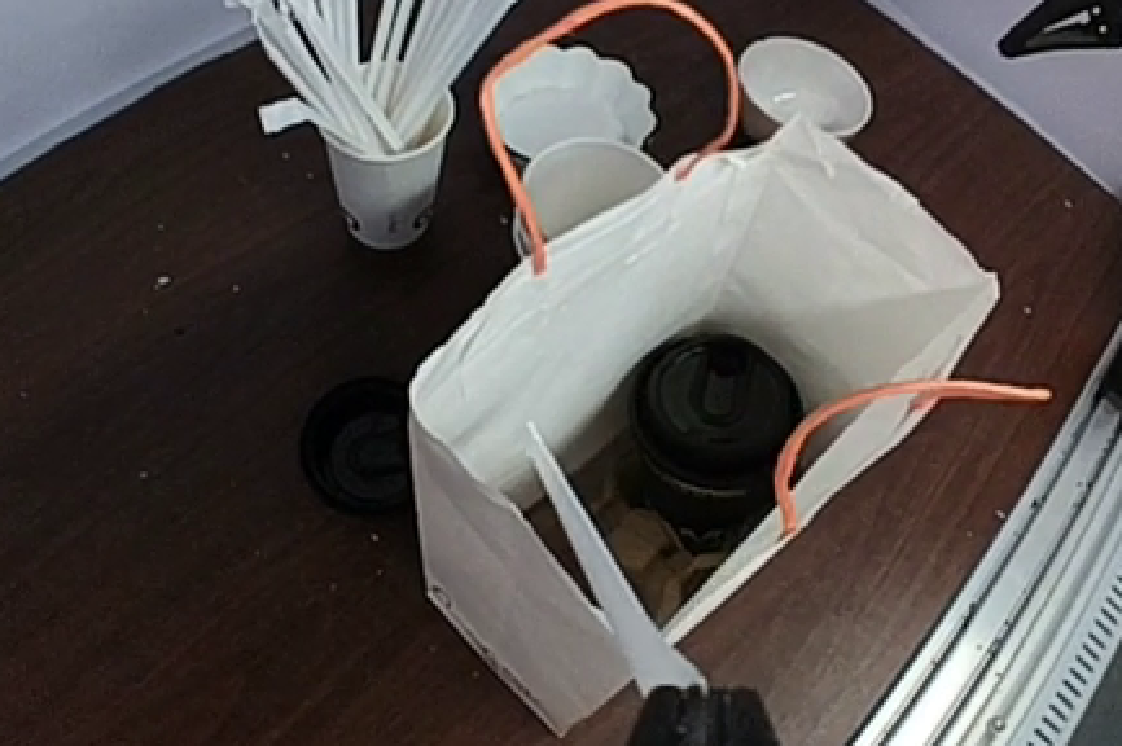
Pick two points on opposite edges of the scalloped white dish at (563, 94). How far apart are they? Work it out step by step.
Real size ~ 12.2 cm
Edges: (496, 108), (647, 90)
Size in the image = sqrt((647 - 496)**2 + (108 - 90)**2) = 152 px
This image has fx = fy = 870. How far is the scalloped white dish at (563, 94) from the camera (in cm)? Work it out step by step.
Distance = focal length * real size / size in the image = 870 * 12.2 / 152 = 69.8 cm
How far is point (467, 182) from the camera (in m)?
0.64
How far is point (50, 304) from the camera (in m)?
0.49
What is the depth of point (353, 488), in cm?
47.7
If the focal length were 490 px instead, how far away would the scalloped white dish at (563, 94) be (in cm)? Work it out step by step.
Distance = focal length * real size / size in the image = 490 * 12.2 / 152 = 39.3 cm
